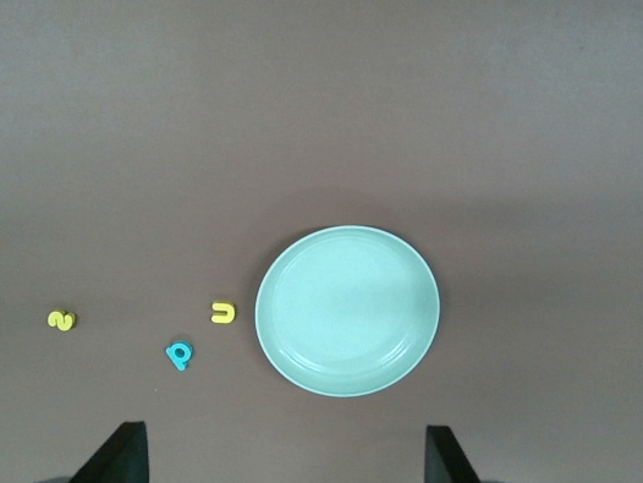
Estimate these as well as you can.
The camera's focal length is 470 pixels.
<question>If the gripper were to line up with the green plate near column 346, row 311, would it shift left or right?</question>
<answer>right</answer>
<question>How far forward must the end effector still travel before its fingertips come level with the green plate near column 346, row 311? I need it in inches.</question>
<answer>roughly 14.3 inches</answer>
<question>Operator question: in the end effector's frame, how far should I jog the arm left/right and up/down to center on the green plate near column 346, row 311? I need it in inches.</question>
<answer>1.6 inches to the right; 1.4 inches down</answer>
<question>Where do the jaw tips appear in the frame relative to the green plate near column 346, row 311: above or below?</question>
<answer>below</answer>
